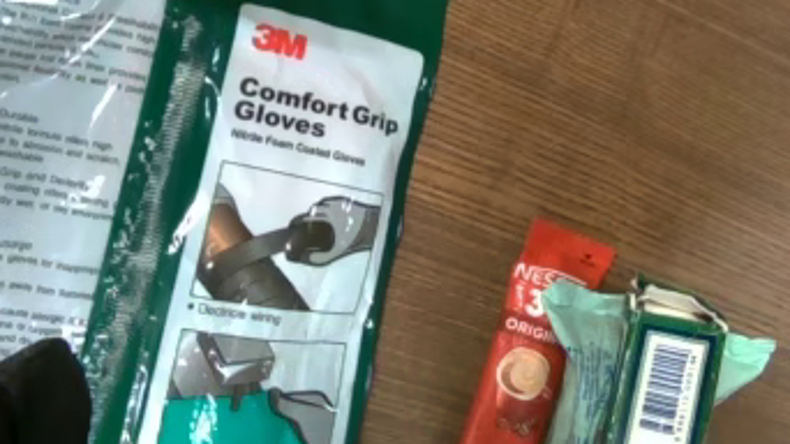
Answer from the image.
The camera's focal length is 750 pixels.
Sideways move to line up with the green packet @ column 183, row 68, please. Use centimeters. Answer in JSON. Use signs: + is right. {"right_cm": -8.5}
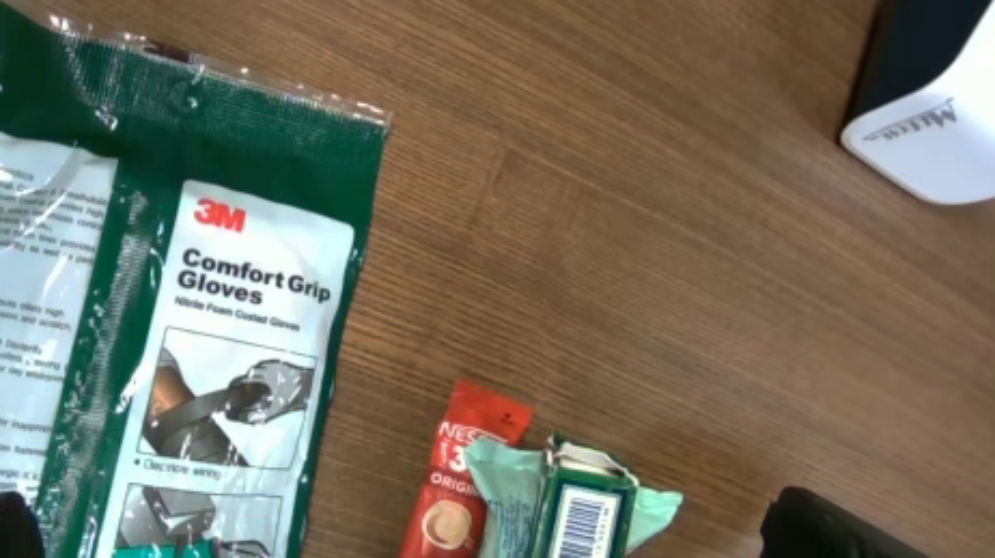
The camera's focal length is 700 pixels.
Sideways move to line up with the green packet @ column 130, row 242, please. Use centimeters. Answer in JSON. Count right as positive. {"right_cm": -8.4}
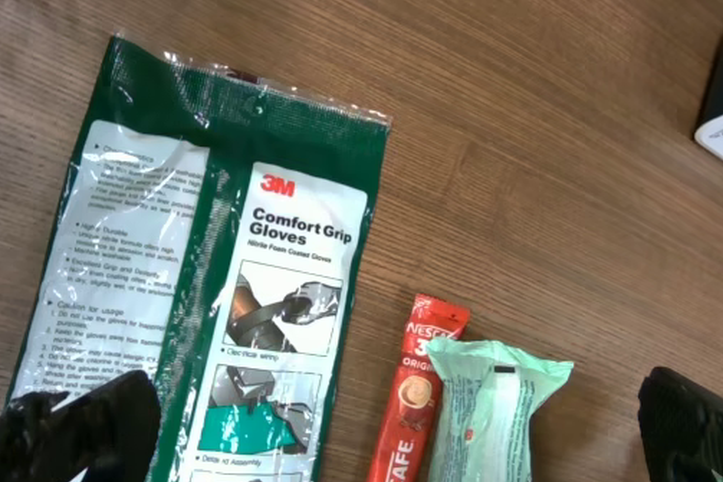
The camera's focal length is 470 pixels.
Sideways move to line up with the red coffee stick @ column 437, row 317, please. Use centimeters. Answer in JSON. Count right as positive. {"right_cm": 1.9}
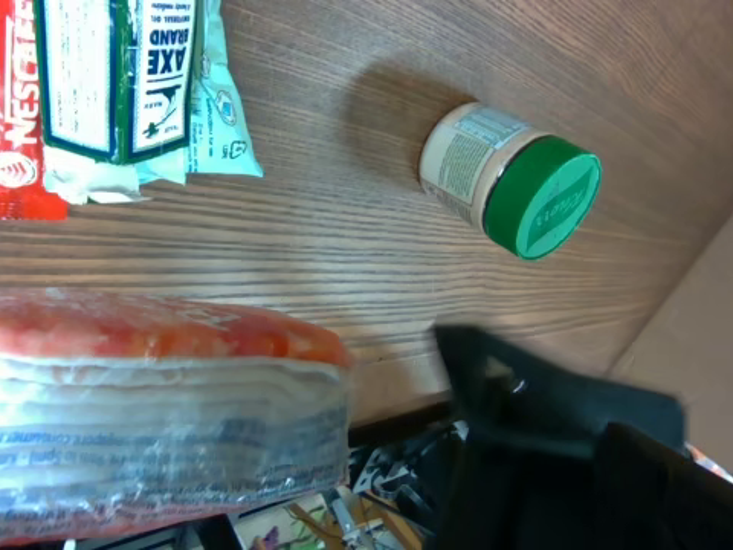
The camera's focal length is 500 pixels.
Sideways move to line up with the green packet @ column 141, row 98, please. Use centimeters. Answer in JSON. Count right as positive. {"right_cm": -5.5}
